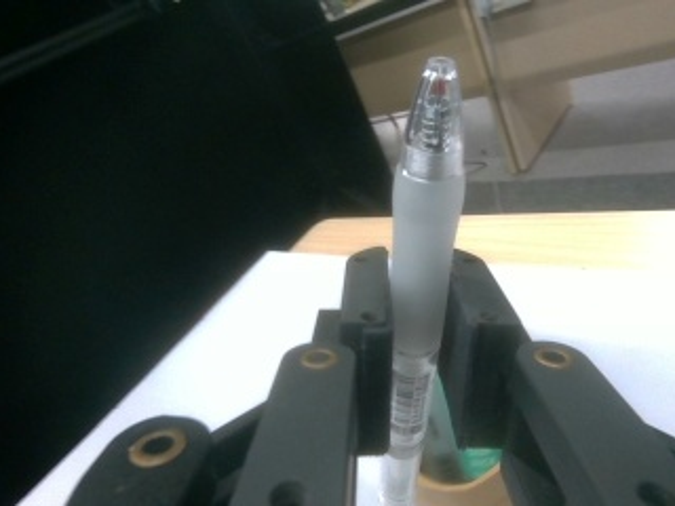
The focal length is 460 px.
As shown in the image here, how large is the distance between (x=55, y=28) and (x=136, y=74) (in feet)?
0.575

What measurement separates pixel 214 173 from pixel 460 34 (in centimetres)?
92.9

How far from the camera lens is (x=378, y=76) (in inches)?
71.74

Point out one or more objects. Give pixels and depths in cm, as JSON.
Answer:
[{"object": "frosted pen", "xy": [425, 243], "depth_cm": 7.8}]

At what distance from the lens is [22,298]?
978 mm

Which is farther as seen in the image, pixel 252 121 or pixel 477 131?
pixel 477 131

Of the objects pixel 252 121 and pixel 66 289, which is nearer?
pixel 66 289

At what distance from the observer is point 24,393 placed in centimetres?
97.1

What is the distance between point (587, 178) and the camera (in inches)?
60.45

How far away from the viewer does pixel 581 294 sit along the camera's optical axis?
31.3cm

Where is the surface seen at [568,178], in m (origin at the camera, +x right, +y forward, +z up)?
(0.832, 1.587, 0.270)

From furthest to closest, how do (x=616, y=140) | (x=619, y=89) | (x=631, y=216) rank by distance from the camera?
(x=619, y=89) → (x=616, y=140) → (x=631, y=216)

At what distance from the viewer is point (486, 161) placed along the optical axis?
6.436 feet

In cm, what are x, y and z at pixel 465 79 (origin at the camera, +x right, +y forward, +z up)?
(46.1, 161.4, 62.5)

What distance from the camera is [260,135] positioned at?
134.5 cm

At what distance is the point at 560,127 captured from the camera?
1907 millimetres

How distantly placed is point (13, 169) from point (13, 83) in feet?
0.610

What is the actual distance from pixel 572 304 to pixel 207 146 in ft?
3.600
